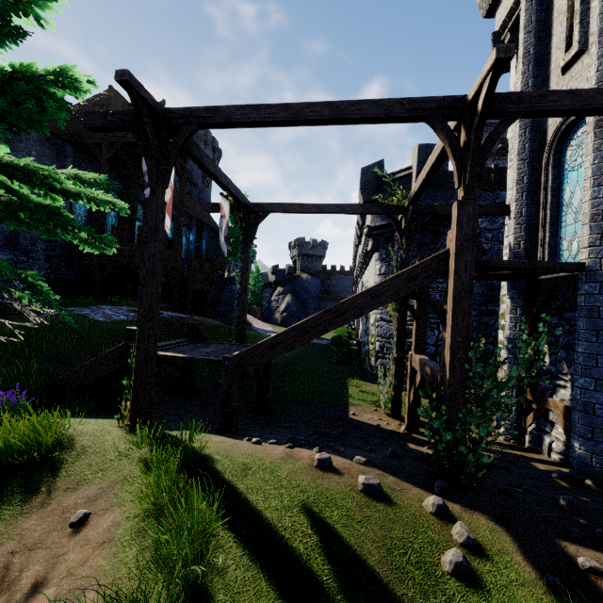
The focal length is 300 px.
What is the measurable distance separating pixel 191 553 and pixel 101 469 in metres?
2.48

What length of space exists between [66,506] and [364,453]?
497 cm

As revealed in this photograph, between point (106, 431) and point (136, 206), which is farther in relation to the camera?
point (136, 206)

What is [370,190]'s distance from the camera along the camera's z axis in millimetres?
16141

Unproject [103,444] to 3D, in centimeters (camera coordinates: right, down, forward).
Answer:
(-335, 241, 509)

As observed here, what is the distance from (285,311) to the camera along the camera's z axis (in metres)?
55.1

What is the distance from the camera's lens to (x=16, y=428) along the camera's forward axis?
4988mm

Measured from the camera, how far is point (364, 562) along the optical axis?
325cm

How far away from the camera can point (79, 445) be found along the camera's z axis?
505cm

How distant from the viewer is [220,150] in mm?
48438

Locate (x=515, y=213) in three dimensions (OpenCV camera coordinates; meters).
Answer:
(6.53, -2.68, 9.18)

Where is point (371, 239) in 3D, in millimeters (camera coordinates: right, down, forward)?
(3863, -3397, 16594)

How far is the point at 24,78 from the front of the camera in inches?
146

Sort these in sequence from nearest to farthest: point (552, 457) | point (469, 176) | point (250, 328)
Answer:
point (469, 176), point (552, 457), point (250, 328)

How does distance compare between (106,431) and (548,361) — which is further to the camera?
(548,361)

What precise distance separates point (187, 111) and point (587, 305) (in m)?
9.15

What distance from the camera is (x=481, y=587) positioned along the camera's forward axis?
127 inches

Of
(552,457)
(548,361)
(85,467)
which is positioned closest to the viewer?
(85,467)

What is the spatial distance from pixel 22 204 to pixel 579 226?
37.6 feet

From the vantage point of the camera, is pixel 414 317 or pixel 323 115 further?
pixel 414 317

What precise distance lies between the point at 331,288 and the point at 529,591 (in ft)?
200

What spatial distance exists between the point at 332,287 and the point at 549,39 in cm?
5528

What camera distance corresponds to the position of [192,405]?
957 cm
